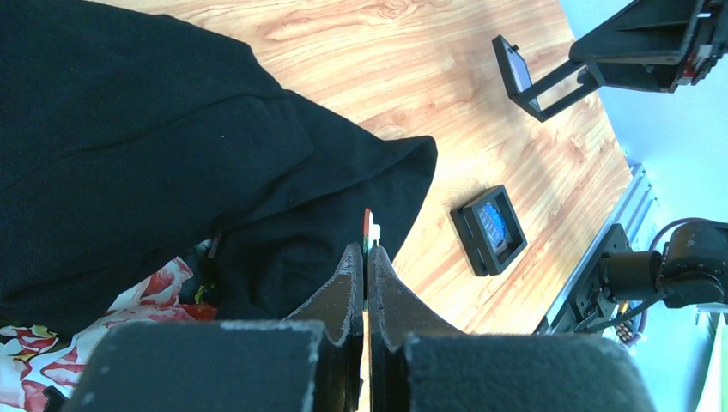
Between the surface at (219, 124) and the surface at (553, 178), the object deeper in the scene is the surface at (553, 178).
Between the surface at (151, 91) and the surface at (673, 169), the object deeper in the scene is the surface at (673, 169).
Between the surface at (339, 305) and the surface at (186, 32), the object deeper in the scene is the surface at (186, 32).
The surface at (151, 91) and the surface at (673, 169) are 811 millimetres apart.
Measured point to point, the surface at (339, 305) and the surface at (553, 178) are 464 millimetres apart.
